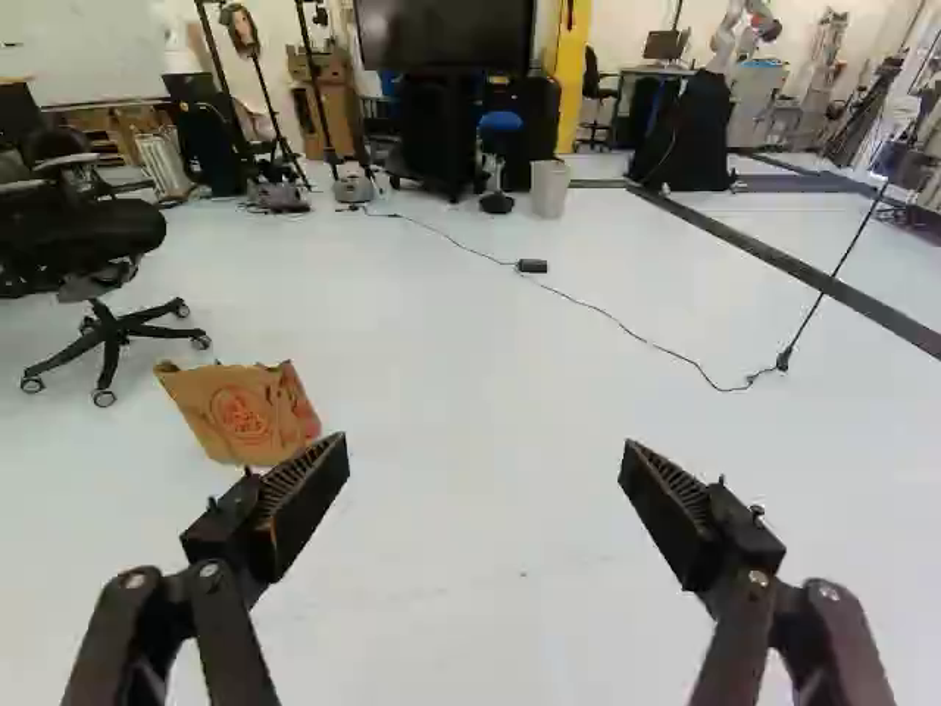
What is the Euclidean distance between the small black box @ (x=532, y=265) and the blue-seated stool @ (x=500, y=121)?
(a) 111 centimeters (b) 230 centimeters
(a) 111 centimeters
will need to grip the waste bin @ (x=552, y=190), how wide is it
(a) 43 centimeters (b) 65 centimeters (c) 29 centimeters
(c) 29 centimeters
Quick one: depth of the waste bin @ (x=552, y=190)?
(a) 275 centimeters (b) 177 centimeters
(a) 275 centimeters
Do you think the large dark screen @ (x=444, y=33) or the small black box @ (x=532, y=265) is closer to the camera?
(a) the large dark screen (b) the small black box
(b) the small black box
